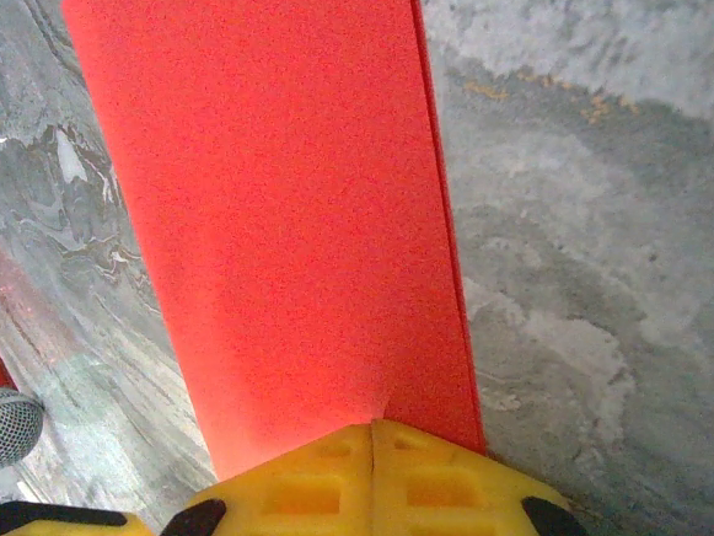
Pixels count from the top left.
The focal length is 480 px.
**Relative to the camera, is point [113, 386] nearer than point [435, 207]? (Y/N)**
N.

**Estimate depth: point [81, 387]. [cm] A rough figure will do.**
25

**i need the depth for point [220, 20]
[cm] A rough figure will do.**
9

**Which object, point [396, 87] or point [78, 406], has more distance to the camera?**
point [78, 406]

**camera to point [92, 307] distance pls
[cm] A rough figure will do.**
19

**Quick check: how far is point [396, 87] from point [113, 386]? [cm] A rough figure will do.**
19

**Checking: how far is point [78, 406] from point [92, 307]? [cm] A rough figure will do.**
11

